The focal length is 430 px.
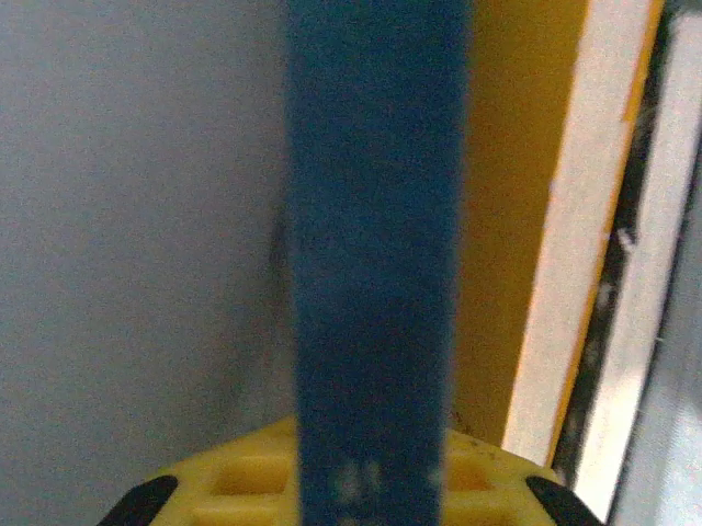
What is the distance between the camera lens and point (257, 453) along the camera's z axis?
71 mm

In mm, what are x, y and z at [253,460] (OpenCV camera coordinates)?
(-16, 32, 70)

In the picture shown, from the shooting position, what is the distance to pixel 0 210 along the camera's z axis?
87 millimetres

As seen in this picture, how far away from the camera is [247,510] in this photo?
0.057 meters

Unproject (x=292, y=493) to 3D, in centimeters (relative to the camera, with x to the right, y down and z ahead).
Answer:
(-0.8, 3.1, 5.8)

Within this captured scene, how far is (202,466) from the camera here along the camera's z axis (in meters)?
0.067

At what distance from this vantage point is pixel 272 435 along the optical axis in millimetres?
76

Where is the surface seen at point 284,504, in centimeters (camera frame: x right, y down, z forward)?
(-0.9, 3.1, 5.7)

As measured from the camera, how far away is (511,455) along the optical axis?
0.069 meters

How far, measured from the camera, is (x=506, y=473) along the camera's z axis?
6.4 centimetres

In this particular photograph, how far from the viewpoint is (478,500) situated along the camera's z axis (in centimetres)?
5.8

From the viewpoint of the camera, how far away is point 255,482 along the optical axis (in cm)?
7.2
